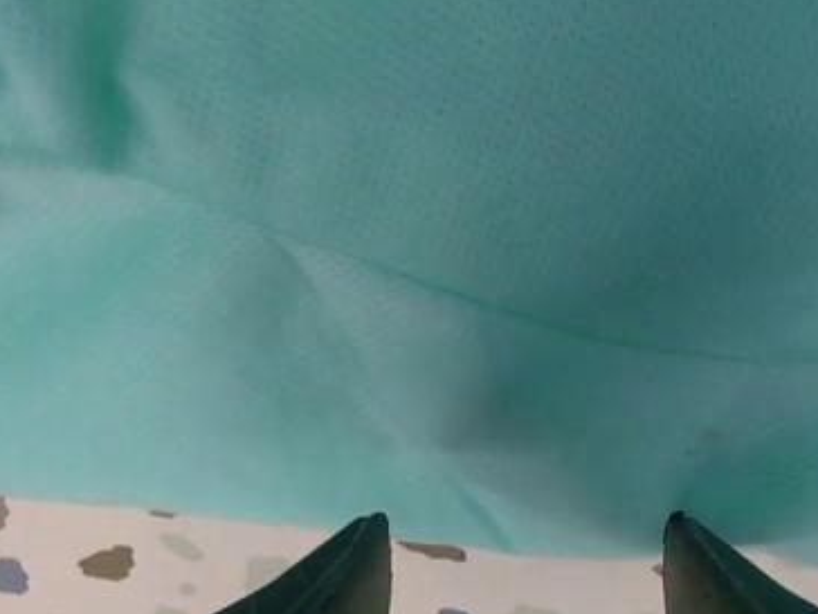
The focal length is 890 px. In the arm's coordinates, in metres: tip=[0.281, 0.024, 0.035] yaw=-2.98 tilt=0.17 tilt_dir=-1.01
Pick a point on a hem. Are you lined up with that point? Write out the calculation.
Hem: at (538, 363)
Going straight down, the gripper lands at: (533, 449)
Offset right in the image: about 0.001 m
Offset up in the image: about 0.021 m
Image right, in the arm's axes = (cos(yaw), sin(yaw)) = (cos(-2.98), sin(-2.98)) = (-0.987, -0.161)
Image up, in the arm's axes = (-sin(yaw), cos(yaw)) = (0.161, -0.987)
Move = offset right * image right + offset up * image up = 0.001 * (-0.987, -0.161) + 0.021 * (0.161, -0.987) = (0.002, -0.021) m
Target = tip + move = (0.281, 0.024) + (0.002, -0.021) = (0.283, 0.003) m
Distance to move = sqrt(0.002^2 + (-0.021)^2) = 0.021 m
Lined up (within 0.02 m)? 0.021 >= 0.02, so no
